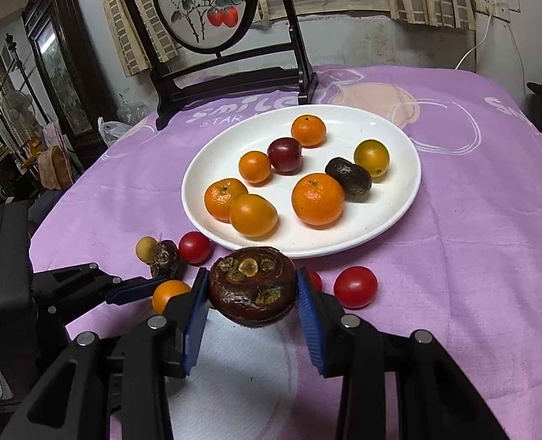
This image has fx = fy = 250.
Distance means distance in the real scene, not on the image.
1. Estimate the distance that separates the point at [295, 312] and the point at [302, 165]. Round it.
About 17 cm
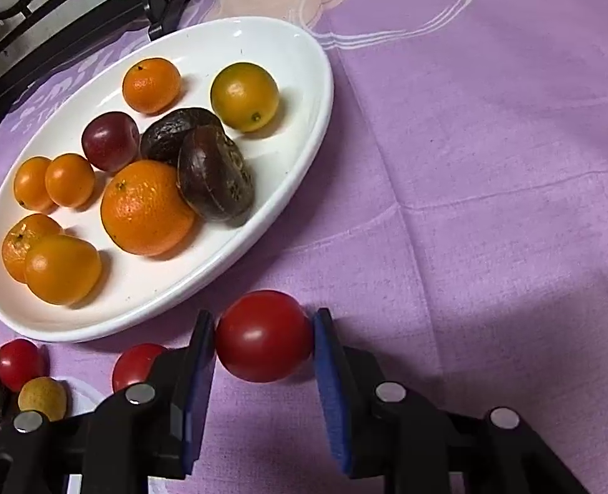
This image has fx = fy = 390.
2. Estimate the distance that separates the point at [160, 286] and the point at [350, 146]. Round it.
About 11 cm
